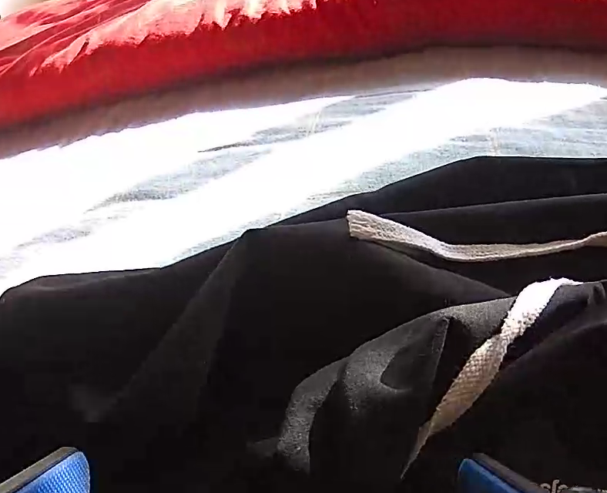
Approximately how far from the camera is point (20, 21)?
101.8cm

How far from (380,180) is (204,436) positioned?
0.878ft

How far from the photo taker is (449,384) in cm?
16.9

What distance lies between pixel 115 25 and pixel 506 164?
0.642 metres

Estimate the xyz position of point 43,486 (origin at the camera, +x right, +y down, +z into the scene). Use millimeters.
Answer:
(-52, 46, 98)

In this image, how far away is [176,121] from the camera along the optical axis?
2.035ft

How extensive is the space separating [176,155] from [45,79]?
338 mm

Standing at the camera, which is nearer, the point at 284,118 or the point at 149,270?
the point at 149,270

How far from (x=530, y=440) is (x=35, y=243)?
42.1cm

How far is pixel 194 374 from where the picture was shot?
0.664 ft

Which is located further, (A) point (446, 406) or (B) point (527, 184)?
(B) point (527, 184)

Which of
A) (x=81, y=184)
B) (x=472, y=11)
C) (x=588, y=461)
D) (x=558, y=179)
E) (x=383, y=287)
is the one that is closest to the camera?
(x=588, y=461)

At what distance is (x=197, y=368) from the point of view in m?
0.204

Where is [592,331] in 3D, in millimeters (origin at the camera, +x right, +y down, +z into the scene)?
(98, 26, 175)

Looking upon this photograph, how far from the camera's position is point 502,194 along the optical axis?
283mm

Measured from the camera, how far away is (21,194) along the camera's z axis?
55.2cm

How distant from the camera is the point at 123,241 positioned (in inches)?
16.50

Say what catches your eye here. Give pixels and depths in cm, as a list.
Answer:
- trousers (451,333): 17.3 cm
